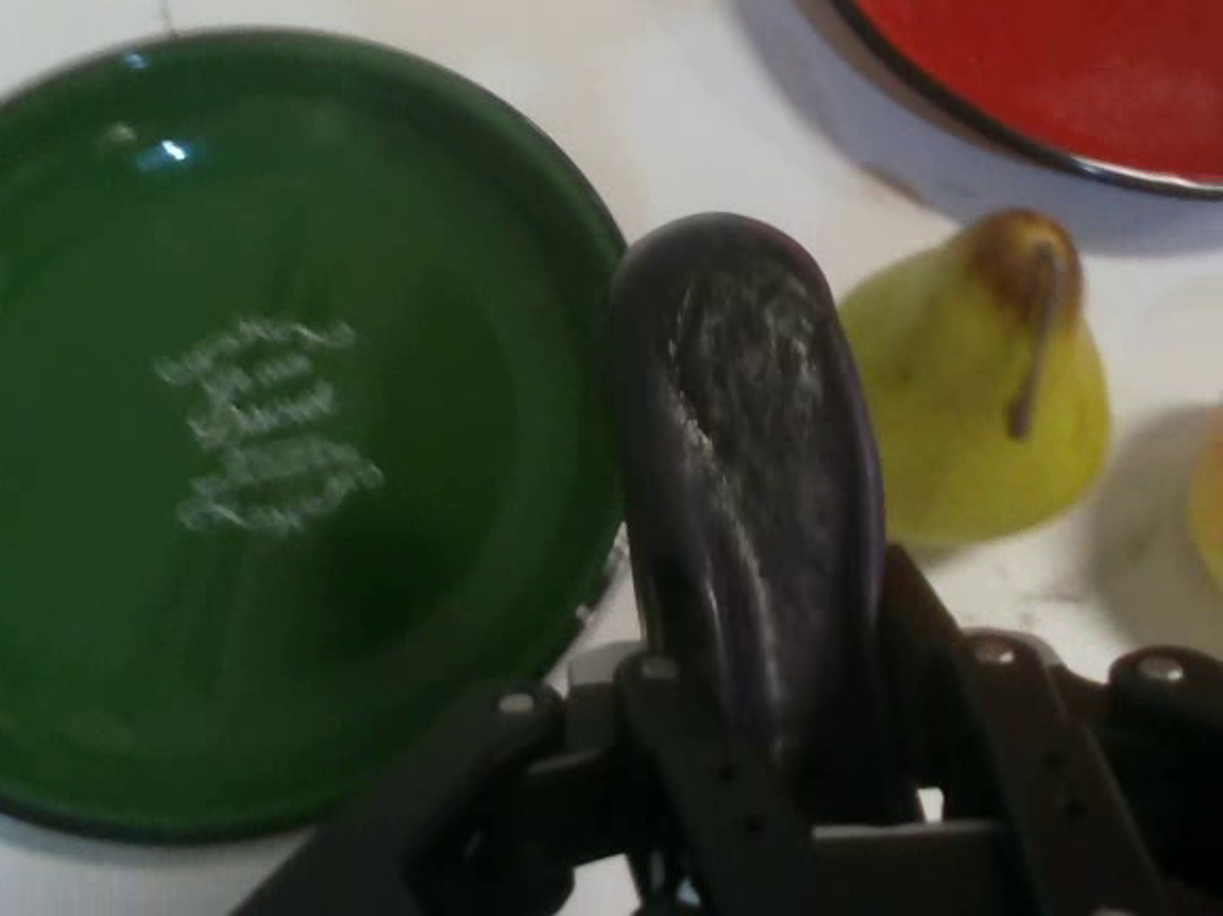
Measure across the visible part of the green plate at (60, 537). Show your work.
True size ~ 21.8 cm
Opposite edges: (245, 32), (245, 834)
Size in pixels = 834 - 32 = 802 px
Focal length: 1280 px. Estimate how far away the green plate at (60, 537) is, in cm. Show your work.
Distance from the camera = focal length * true size / size in pixels = 1280 * 21.8 / 802 = 34.8 cm
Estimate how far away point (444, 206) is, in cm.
37.2
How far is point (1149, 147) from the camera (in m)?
0.378
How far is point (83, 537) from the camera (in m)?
0.338
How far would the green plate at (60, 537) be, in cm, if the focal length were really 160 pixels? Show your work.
Distance from the camera = focal length * true size / size in pixels = 160 * 21.8 / 802 = 4.3 cm
